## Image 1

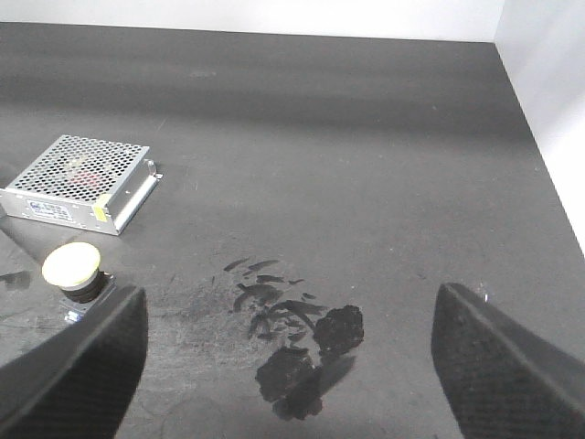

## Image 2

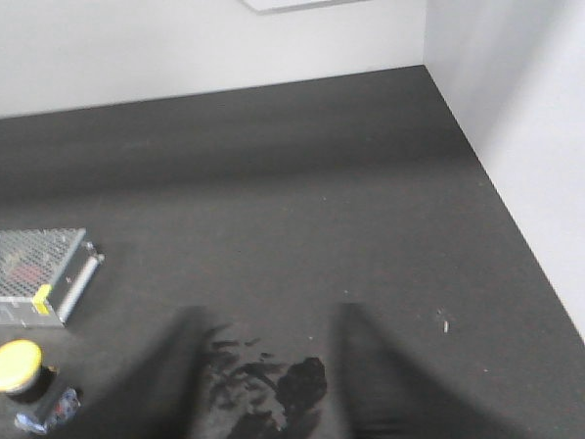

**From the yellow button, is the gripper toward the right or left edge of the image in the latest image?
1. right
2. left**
1. right

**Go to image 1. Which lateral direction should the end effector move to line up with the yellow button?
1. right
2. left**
2. left

